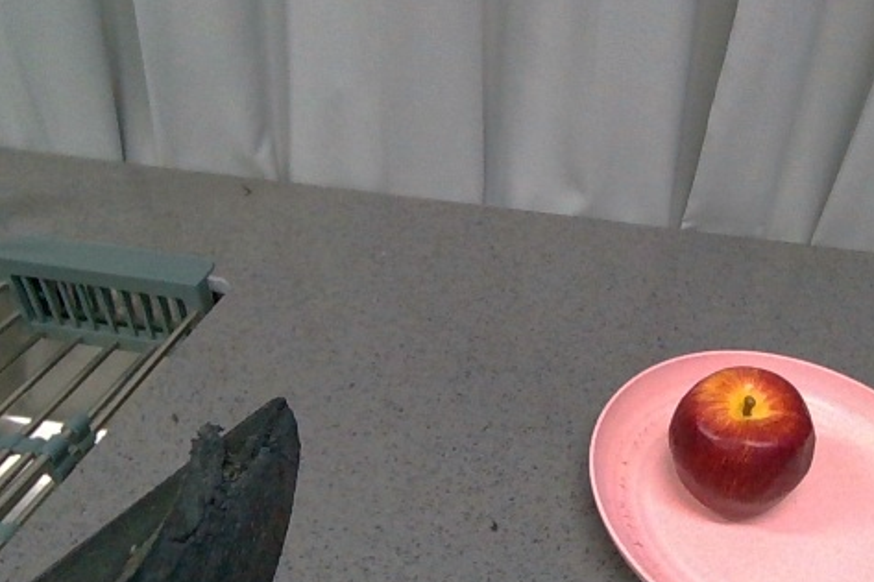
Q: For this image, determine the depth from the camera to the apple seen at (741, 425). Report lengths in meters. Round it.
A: About 0.40 m.
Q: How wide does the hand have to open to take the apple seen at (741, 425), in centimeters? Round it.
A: 8 cm or so.
